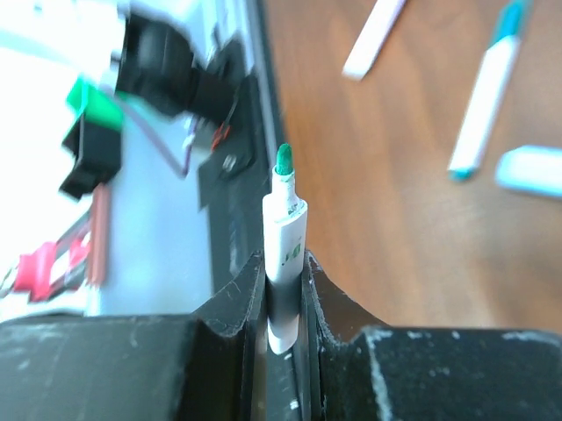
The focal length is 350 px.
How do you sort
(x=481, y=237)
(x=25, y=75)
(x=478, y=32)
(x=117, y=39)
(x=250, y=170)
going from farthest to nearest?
(x=25, y=75)
(x=250, y=170)
(x=117, y=39)
(x=478, y=32)
(x=481, y=237)

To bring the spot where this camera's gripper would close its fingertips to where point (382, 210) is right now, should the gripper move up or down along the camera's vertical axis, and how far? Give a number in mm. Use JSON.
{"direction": "up", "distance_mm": 23}

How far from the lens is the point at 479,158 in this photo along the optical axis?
0.764 feet

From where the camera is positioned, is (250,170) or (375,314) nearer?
(375,314)

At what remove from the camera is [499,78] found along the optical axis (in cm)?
22.6

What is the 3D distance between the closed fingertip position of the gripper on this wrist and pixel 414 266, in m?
0.142

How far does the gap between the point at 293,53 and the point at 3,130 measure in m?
0.965

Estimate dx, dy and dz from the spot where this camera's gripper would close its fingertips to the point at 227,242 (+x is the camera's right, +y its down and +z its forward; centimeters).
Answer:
(-7.0, 1.4, 26.1)

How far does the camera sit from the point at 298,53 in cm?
38.4

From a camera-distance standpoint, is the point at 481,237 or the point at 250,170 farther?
the point at 250,170

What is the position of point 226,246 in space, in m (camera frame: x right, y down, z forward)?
(-0.074, 0.037, 0.411)

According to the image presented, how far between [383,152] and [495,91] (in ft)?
0.293

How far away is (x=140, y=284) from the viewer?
558 millimetres

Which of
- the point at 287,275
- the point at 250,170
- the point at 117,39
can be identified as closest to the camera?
the point at 287,275

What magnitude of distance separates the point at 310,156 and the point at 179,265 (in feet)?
0.834

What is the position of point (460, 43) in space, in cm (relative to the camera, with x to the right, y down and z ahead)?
(12.9, -12.9, 25.4)

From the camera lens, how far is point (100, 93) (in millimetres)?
700

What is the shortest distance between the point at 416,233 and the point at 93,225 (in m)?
0.655

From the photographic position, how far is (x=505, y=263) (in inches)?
8.37

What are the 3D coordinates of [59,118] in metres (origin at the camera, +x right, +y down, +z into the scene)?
(-0.654, -0.278, 0.977)

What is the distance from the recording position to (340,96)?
330 mm

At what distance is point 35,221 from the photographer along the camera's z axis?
94.7 cm

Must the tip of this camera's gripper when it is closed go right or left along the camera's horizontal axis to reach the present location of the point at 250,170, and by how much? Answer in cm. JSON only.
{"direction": "left", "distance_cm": 4.2}

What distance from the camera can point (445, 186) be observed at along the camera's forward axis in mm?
246

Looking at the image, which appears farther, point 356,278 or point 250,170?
point 250,170

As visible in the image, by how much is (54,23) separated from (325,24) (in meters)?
0.251

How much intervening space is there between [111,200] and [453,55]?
0.680 m
